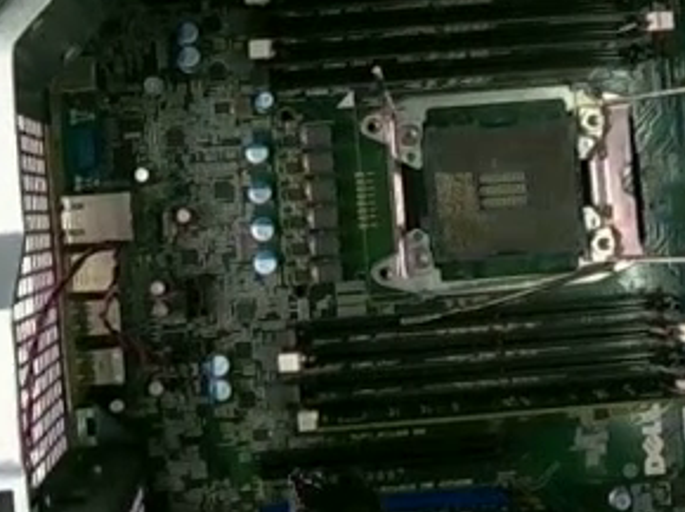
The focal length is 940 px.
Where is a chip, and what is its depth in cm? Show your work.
Position in the image: (499, 171)
Opposite edges: (426, 188), (580, 181)
Span in pixels = √((580 - 426)² + (188 - 181)²) = 154 px
True span ≈ 5.8 cm
Depth = focal length · true span / span in pixels = 940 · 5.8 / 154 = 35.4 cm
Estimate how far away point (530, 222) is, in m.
0.351
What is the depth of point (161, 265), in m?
0.350
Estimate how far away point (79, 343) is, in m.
0.334
